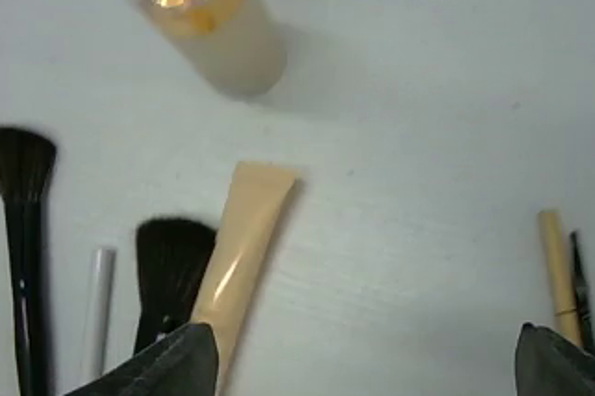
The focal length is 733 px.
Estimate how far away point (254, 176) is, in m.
0.28
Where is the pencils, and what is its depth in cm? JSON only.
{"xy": [564, 279], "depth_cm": 27.0}
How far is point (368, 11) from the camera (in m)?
0.29
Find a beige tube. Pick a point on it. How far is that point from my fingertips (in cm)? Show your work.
Where the fingertips would meet: at (363, 342), depth ≈ 14.9 cm
Beige tube: at (242, 252), depth ≈ 27.3 cm
Ahead = object depth − fingertip depth = 27.3 − 14.9 = 12.4 cm
Right of the fingertips ≈ -4.5 cm
Down from the fingertips ≈ -1.6 cm
Total distance = √(ahead² + right² + down²) = √(12.4² + (-4.5)² + (-1.6)²) = 13.3 cm
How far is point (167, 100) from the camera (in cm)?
29.1
